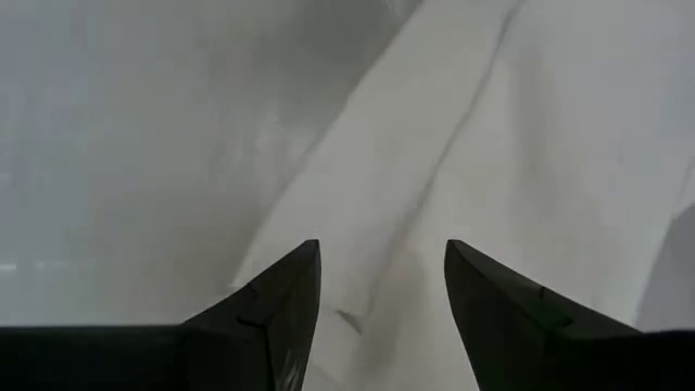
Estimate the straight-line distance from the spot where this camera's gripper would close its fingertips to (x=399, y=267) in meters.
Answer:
0.04

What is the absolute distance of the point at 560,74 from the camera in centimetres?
16.5

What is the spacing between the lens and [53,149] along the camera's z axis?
0.422 feet

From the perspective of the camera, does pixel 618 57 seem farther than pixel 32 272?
Yes

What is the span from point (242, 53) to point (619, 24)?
18.0cm

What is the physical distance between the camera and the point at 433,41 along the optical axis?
6.15 inches

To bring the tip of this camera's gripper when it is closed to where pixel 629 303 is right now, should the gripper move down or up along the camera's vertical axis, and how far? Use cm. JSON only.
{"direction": "down", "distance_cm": 3.0}

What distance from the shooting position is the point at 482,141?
0.510ft

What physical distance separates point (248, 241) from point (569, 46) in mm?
172

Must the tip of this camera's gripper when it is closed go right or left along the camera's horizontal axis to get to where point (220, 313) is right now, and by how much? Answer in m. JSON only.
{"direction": "left", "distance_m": 0.033}

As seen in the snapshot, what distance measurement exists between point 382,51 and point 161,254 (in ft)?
0.40

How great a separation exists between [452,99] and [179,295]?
0.14 m

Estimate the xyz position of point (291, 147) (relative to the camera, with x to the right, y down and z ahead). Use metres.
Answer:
(-0.024, -0.020, 0.143)

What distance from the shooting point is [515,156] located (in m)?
0.16

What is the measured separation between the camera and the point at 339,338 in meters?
0.14

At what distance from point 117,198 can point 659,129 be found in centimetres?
24.2

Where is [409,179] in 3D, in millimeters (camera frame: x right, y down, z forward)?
(25, -8, 148)

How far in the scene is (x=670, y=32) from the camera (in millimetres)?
177

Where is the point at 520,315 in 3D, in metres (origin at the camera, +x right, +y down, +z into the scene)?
(0.032, 0.022, 0.067)

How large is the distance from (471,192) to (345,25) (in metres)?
0.09

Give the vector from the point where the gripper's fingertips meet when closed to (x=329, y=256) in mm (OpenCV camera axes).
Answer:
(-19, 5, 31)

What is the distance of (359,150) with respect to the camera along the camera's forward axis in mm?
147

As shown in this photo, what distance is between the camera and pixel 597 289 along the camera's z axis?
6.21 inches
